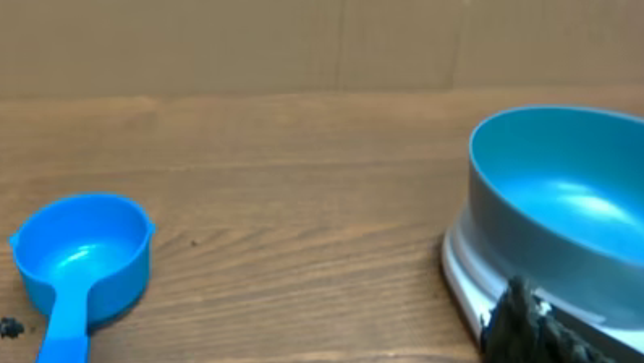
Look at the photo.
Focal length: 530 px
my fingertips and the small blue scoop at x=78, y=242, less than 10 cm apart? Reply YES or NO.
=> NO
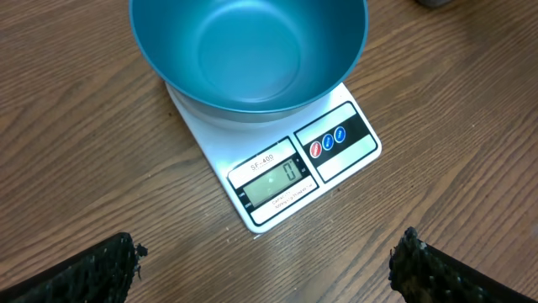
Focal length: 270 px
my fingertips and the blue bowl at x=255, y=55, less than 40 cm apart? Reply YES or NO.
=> YES
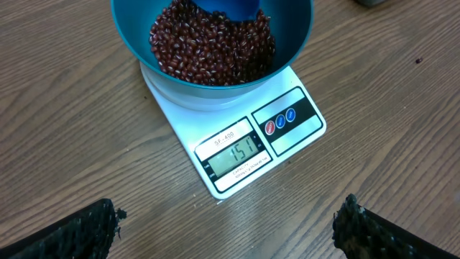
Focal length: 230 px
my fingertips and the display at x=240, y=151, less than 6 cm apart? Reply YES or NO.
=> NO
